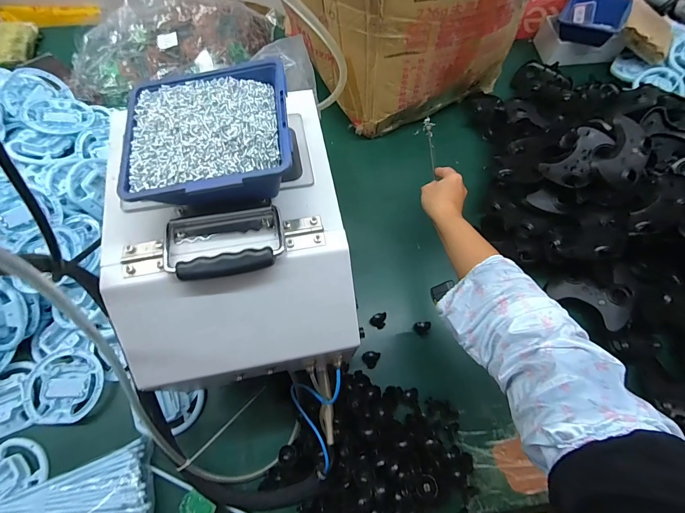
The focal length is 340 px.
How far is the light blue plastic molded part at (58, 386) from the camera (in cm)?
49.6
